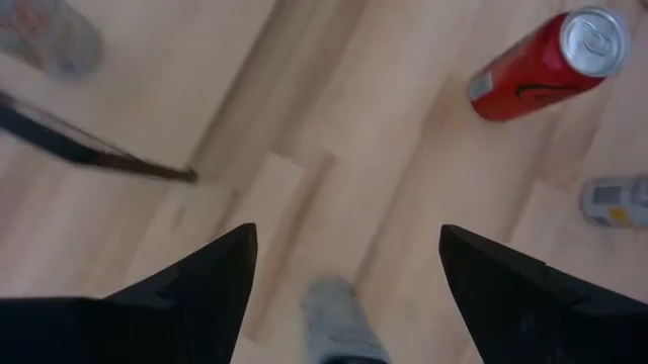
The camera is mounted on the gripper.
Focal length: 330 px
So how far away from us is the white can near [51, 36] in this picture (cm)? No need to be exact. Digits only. 23
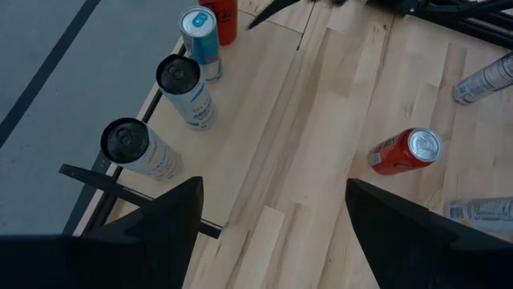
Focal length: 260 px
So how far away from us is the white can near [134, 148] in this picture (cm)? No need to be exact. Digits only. 29
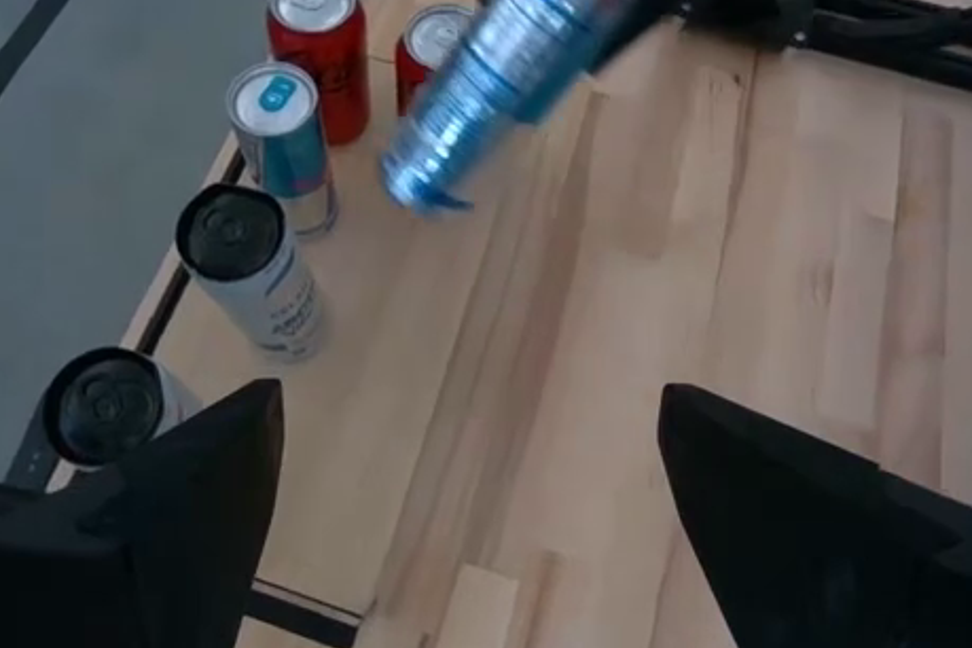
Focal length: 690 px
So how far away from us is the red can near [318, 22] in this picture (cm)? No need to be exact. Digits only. 43
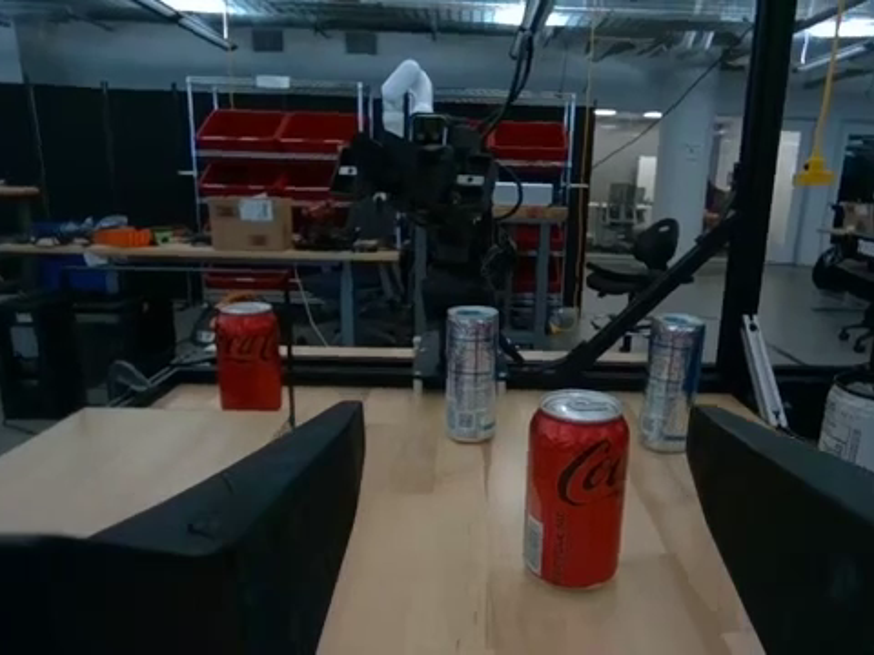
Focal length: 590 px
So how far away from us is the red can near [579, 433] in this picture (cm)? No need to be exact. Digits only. 36
